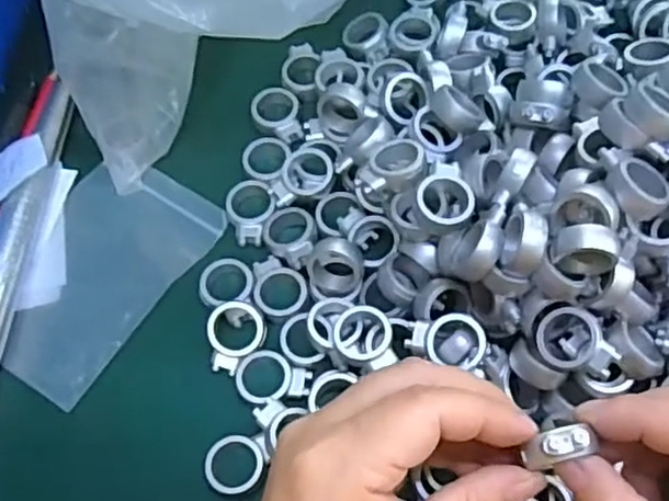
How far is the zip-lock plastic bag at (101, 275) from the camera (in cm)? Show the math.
Opposite edges: (175, 180), (6, 372)
Physical span ≈ 12.8 cm
Apparent span = sqrt((175 - 6)^2 + (372 - 180)^2) = 256 px
Focal length ≈ 690 px
Depth = focal length * physical span / apparent span = 690 * 12.8 / 256 = 34.5 cm
